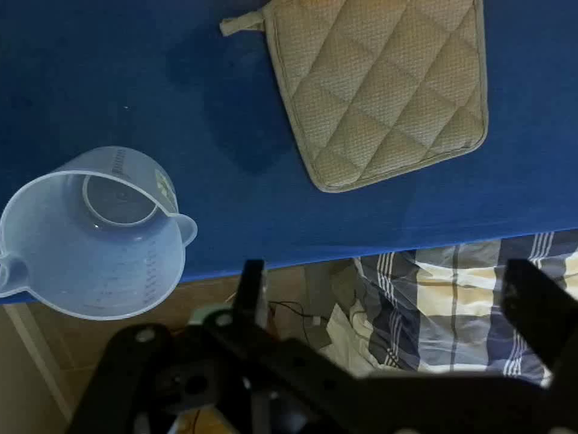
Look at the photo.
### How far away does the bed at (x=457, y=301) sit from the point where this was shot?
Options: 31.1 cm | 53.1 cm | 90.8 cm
90.8 cm

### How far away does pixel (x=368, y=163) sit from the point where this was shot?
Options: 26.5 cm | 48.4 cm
48.4 cm

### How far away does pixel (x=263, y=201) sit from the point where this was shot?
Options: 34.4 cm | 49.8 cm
49.8 cm

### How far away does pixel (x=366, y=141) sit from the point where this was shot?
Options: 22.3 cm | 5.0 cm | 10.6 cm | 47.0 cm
47.0 cm

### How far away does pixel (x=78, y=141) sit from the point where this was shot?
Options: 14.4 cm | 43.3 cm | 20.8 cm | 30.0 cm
43.3 cm

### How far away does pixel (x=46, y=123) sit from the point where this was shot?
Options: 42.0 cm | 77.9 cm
42.0 cm

